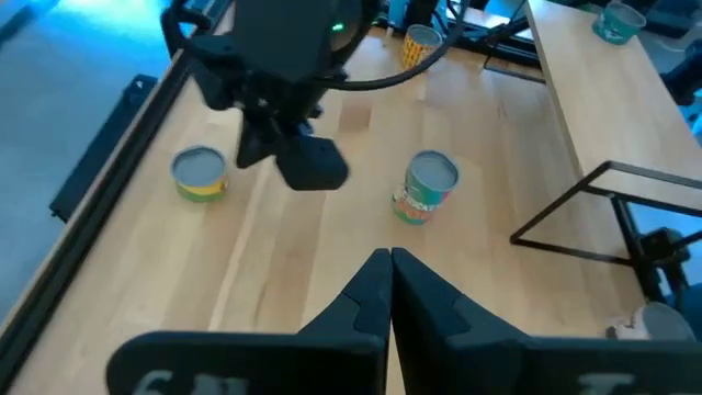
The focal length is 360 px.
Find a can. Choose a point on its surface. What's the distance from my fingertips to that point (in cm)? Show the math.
Where the fingertips would meet: pixel (387, 263), depth ≈ 11.0 cm
Can: pixel (199, 165), depth ≈ 43.6 cm
Ahead = object depth - fingertip depth = 43.6 - 11.0 = 32.6 cm
Right of the fingertips ≈ -20.1 cm
Down from the fingertips ≈ -6.4 cm
Distance = sqrt(ahead^2 + right^2 + down^2) = sqrt(32.6^2 + (-20.1)^2 + (-6.4)^2) = 38.8 cm
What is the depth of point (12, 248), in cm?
114.3
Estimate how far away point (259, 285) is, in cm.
40.1
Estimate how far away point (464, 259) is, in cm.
47.4
